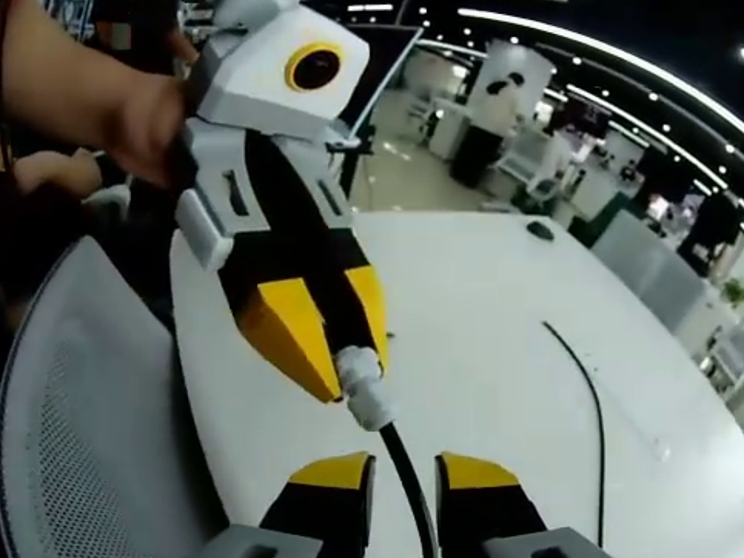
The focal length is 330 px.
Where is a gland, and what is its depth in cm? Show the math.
Location: (361, 383)
Edge pixels: (349, 347), (378, 430)
Size in pixels = √((378 − 349)² + (430 − 347)²) = 88 px
Real size ≈ 3.3 cm
Distance from the camera = focal length × real size / size in pixels = 330 × 3.3 / 88 = 12.4 cm
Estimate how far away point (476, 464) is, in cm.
8.8
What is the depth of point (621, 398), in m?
0.47
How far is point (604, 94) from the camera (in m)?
4.29
